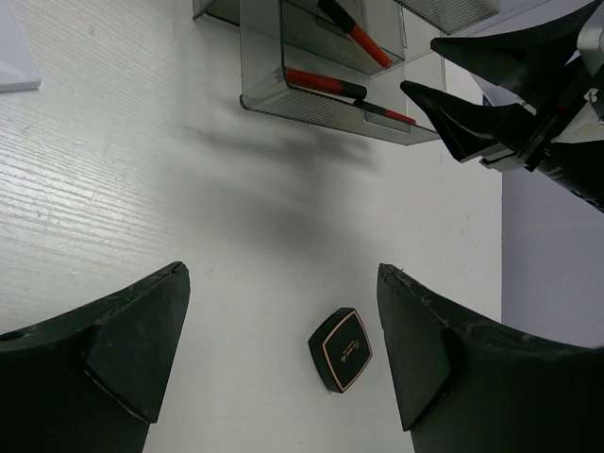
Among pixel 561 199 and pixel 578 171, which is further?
pixel 561 199

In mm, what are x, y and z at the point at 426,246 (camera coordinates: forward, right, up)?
(539, 191, -24)

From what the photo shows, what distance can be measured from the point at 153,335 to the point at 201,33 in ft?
0.926

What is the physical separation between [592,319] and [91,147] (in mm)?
822

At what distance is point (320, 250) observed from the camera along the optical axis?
1.269ft

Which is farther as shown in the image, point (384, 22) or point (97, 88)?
point (384, 22)

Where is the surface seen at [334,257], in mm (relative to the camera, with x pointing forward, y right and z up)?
(401, 43, -29)

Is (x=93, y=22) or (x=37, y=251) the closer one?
(x=37, y=251)

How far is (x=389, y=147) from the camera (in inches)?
19.43

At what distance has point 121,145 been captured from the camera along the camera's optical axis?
0.850 ft

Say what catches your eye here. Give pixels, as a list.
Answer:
- acrylic drawer (311,106)

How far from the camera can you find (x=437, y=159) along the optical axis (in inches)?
23.18

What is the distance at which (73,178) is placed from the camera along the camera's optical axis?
23.7 cm

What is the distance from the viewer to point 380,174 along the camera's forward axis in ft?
1.562

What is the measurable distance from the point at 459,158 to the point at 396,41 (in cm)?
20.5

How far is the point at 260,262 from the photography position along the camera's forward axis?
0.333m

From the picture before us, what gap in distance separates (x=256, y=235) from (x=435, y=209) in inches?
13.67

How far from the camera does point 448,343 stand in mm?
79
